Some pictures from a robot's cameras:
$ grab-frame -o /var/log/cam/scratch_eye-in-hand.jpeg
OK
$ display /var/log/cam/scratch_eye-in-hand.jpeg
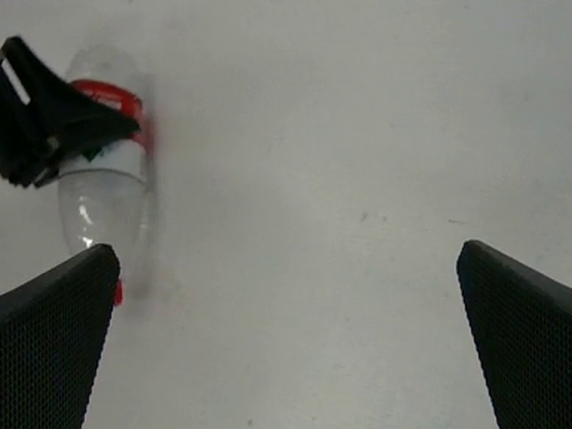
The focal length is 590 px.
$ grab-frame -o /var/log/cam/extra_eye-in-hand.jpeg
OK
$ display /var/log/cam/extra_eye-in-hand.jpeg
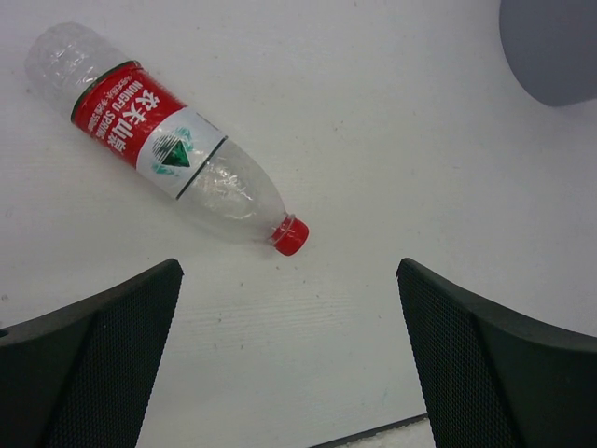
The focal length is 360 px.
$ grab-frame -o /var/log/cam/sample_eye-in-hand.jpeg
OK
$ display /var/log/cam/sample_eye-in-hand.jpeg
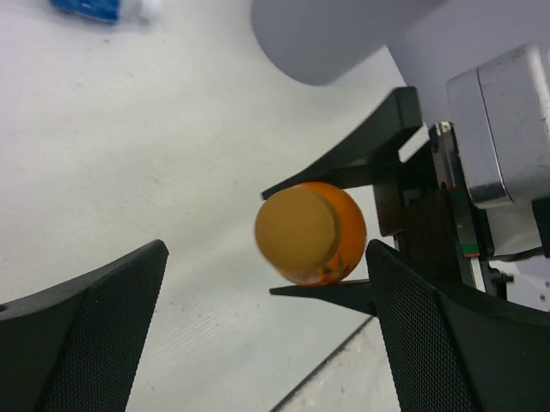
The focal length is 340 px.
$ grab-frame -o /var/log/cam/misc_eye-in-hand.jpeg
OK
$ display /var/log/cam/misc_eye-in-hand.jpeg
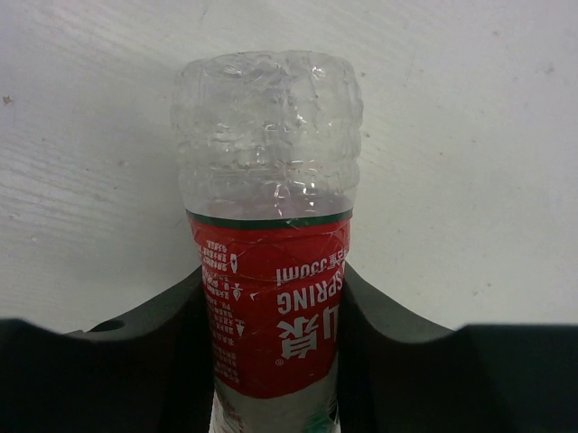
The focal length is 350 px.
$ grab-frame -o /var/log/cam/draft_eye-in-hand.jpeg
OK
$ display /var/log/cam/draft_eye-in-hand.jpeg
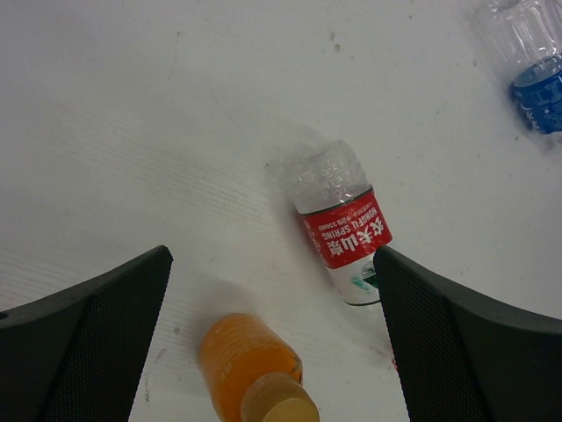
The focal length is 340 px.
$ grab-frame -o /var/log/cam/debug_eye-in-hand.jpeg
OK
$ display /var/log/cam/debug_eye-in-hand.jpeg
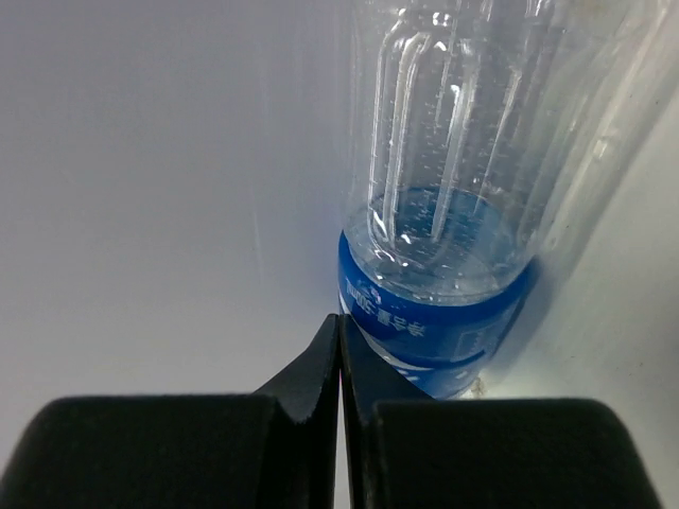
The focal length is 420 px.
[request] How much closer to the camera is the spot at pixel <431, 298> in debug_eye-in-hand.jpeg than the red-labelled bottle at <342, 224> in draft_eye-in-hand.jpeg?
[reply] 13.4 cm
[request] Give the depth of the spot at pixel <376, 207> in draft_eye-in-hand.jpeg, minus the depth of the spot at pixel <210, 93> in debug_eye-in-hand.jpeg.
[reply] 15.2 cm
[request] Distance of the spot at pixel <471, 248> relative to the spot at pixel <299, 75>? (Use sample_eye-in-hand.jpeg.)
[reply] 45.9 cm
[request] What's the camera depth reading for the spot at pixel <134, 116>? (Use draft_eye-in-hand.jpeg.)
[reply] 25.7 cm
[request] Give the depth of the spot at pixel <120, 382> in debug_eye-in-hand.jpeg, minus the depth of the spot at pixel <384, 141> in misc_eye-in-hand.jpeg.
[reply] 2.9 cm
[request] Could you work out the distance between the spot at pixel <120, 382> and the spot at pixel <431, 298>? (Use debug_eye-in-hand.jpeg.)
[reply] 16.2 cm
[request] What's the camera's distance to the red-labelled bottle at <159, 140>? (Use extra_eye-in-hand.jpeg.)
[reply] 24.8 cm
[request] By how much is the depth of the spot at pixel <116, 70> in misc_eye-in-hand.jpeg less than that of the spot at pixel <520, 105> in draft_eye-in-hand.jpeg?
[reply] 28.3 cm
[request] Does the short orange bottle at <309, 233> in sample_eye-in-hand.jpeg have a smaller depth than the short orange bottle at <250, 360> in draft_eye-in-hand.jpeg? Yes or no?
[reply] yes
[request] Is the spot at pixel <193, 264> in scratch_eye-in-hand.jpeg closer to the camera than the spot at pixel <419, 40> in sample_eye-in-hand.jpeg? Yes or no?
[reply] yes
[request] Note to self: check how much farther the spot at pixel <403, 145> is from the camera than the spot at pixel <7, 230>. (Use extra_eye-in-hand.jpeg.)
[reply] 13.3 cm
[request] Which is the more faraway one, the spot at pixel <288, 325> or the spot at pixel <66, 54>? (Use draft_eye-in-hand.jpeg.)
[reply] the spot at pixel <288, 325>
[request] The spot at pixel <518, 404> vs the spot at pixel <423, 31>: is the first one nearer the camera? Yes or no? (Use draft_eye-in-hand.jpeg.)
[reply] yes
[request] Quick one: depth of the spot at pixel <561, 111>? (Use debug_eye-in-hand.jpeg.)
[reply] 10.6 cm
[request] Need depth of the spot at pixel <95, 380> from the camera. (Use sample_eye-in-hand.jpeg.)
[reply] 9.6 cm
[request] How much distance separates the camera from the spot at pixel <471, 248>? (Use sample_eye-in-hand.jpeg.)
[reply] 13.6 cm
